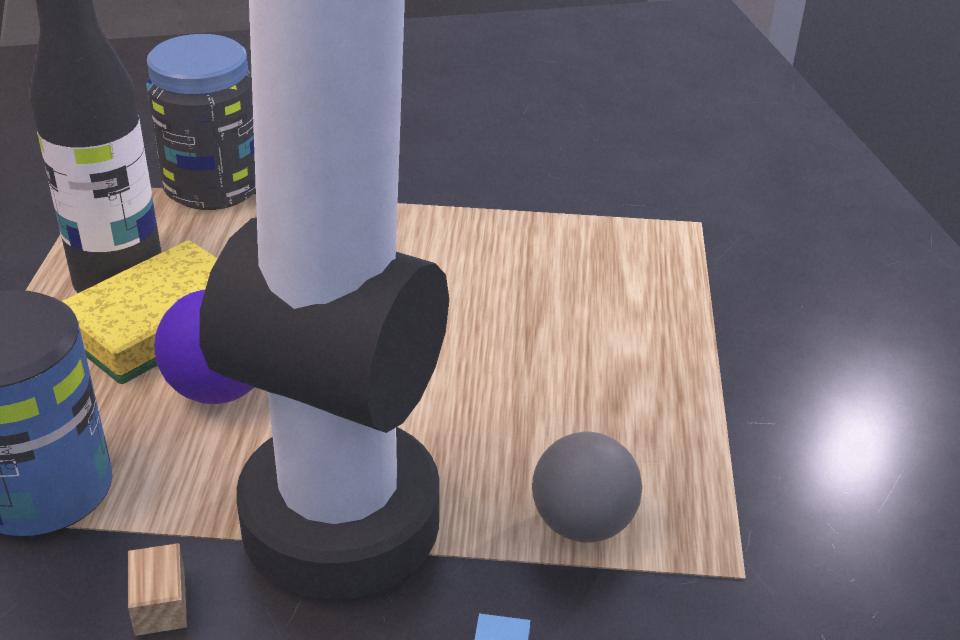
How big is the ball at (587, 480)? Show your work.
Actual span ≈ 5.5 cm
Edge pixels: (587, 432), (587, 541)
Apparent span = 541 − 432 = 109 px
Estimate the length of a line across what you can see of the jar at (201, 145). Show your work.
Actual span ≈ 12.2 cm
Edge pixels: (197, 34), (204, 209)
Apparent span = √((204 − 197)² + (209 − 34)²) = 175 px
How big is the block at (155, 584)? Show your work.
Actual span ≈ 4.0 cm
Edge pixels: (150, 548), (162, 630)
Apparent span = √((162 − 150)² + (630 − 548)²) = 83 px
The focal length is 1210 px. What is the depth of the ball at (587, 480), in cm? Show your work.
Distance from the camera = focal length × actual span / apparent span = 1210 × 5.5 / 109 = 61.1 cm
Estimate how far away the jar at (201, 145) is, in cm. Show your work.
Distance from the camera = focal length × actual span / apparent span = 1210 × 12.2 / 175 = 84.4 cm
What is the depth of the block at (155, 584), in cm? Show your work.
Distance from the camera = focal length × actual span / apparent span = 1210 × 4.0 / 83 = 58.3 cm
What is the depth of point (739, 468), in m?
0.678
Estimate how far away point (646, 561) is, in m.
0.622
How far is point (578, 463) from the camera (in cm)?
60.0
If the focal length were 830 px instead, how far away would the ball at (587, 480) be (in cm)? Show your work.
Distance from the camera = focal length × actual span / apparent span = 830 × 5.5 / 109 = 41.9 cm
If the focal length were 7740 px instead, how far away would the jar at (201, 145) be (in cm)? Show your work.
Distance from the camera = focal length × actual span / apparent span = 7740 × 12.2 / 175 = 539.6 cm
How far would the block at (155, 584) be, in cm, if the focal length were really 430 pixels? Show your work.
Distance from the camera = focal length × actual span / apparent span = 430 × 4.0 / 83 = 20.7 cm
